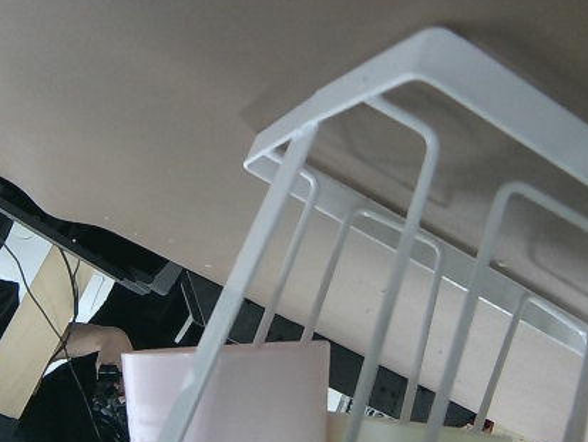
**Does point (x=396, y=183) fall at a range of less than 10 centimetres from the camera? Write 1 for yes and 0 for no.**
0

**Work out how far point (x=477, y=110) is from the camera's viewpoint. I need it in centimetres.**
15.4 centimetres

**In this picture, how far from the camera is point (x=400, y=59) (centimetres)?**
16.2 centimetres

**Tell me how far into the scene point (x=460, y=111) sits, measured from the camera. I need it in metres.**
0.188 metres

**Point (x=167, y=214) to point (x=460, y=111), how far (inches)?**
13.1 inches

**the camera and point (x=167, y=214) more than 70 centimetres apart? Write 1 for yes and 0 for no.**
0

